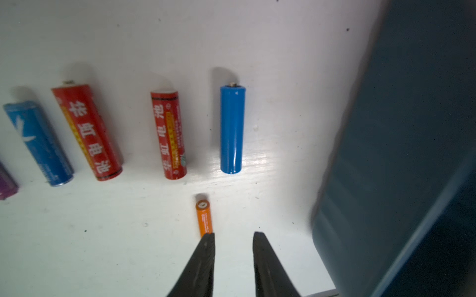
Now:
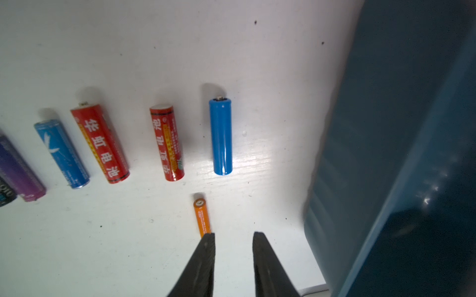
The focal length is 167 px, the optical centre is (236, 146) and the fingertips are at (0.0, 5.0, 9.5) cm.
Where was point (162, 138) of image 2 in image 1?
[164, 128]
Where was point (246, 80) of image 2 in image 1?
[263, 66]
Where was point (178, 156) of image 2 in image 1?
[181, 150]
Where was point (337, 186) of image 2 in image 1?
[359, 188]
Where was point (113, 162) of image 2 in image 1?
[104, 155]
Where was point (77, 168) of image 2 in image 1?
[58, 161]
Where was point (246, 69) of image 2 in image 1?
[263, 53]
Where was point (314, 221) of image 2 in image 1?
[327, 226]
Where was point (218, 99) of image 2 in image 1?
[231, 86]
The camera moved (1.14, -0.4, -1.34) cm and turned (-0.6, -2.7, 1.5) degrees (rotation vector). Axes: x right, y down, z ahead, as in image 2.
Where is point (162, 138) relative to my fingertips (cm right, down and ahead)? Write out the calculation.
Same point in image 1: (164, 128)
Lens distortion: small
Without the rotation = (164, 128) rotated by (0.6, 2.7, -1.5) degrees = (173, 128)
Shift in x = 173 − 162 = 11 px
Pixels from centre = 173 − 236 = -63 px
Depth = (focal length × move right − pixels from centre × move ahead) / shift = (167 × 1.14 − (-63) × (-1.34)) / 11 = (190.38 − 84.42) / 11 = 105.96 / 11 = 9.6 cm
Right of the camera = (x − centre x) × depth / focal length = (162 − 236) × 9.6 / 167 = -4.3 cm
Down from the camera = (y − centre y) × depth / focal length = (138 − 146) × 9.6 / 167 = -0.5 cm
From the fingertips = (right, down, depth) − fingertips = (-4.3, -0.5, 9.6) − (0.0, 5.0, 9.5) = (-4.3, -5.5, 0.1) cm
Would closing now pinch that exact spot? no
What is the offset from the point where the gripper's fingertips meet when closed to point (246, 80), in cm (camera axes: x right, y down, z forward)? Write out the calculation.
Same point in image 1: (263, 66)
Lens distortion: small
Without the rotation = (263, 66) rotated by (0.6, 2.7, -1.5) degrees = (269, 62)
Shift in x = 269 − 246 = 23 px
Pixels from centre = 269 − 236 = 33 px
Depth = (focal length × move right − pixels from centre × move ahead) / shift = (167 × 1.14 − 33 × (-1.34)) / 23 = (190.38 − (-44.22)) / 23 = 234.6 / 23 = 10.2 cm
Right of the camera ≈ 0.7 cm
Down from the camera ≈ -3.8 cm
From the fingertips = (right, down, depth) − fingertips = (0.7, -3.8, 10.2) − (0.0, 5.0, 9.5) = (0.7, -8.8, 0.7) cm
Would closing now pinch that exact spot? no
